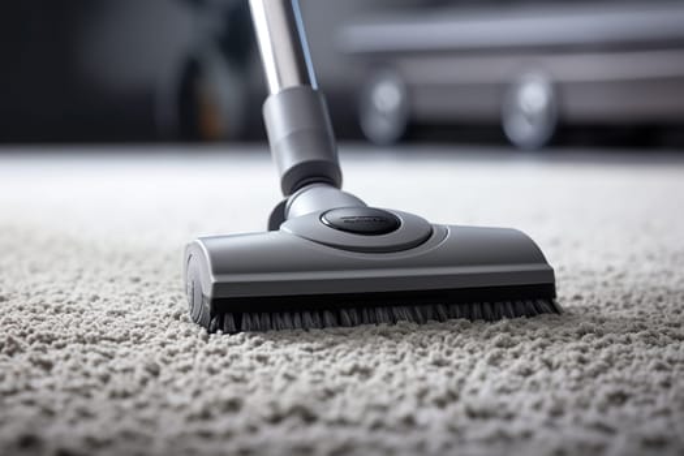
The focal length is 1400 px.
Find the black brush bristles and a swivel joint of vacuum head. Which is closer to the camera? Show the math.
Black brush bristles: at (378, 315), depth ≈ 93.9 cm
Swivel joint of vacuum head: at (301, 138), depth ≈ 108.9 cm
Depths: 93.9 < 108.9
Closer: black brush bristles
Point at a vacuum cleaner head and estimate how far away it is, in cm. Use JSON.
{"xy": [365, 272], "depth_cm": 92.7}
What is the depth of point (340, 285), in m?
0.922
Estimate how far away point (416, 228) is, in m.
0.971
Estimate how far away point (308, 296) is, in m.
0.918
